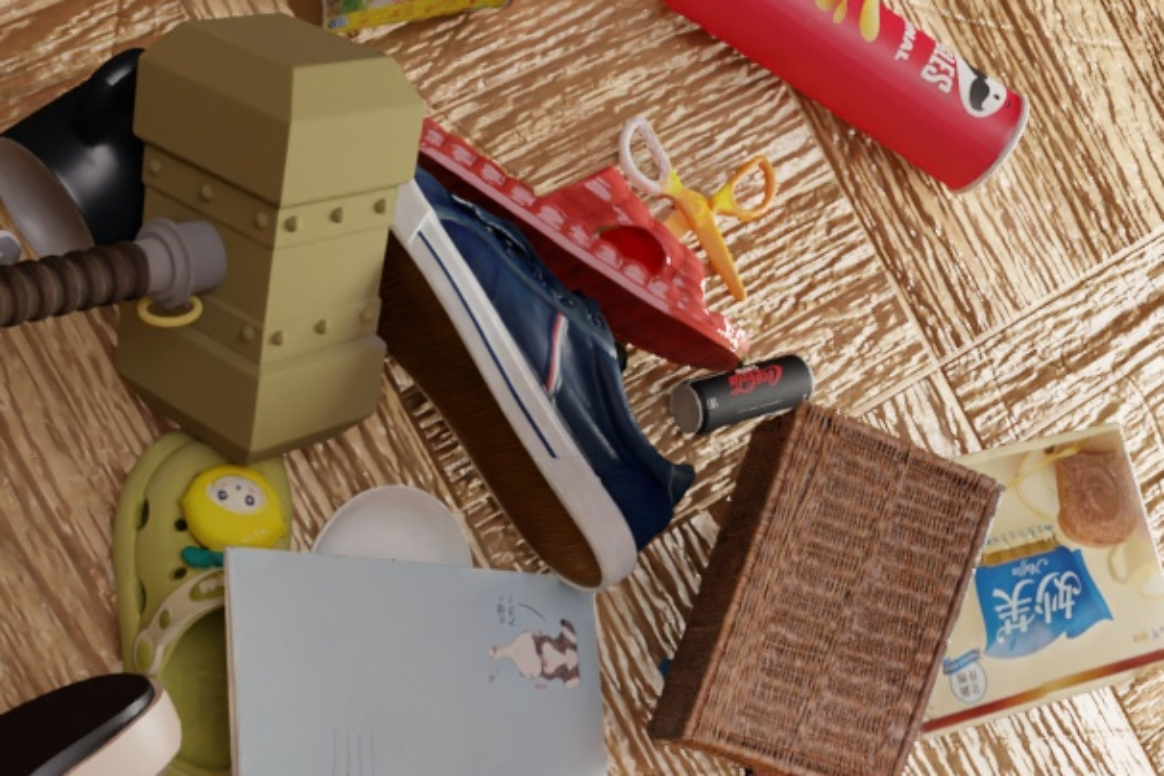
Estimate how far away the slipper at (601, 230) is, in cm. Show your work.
Opposite edges: (431, 119), (723, 371)
Actual size across the line of sight ≈ 20.8 cm
Size in pixels = sqrt((723 - 431)^2 + (371 - 119)^2) = 386 px
Focal length ≈ 1760 px
Depth = focal length * actual size / size in pixels = 1760 * 20.8 / 386 = 94.8 cm
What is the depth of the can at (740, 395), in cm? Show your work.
Opposite edges: (670, 415), (812, 374)
Actual size across the line of sight ≈ 8.5 cm
Size in pixels = sqrt((812 - 670)^2 + (415 - 374)^2) = 148 px
Depth = focal length * actual size / size in pixels = 1760 * 8.5 / 148 = 101.1 cm
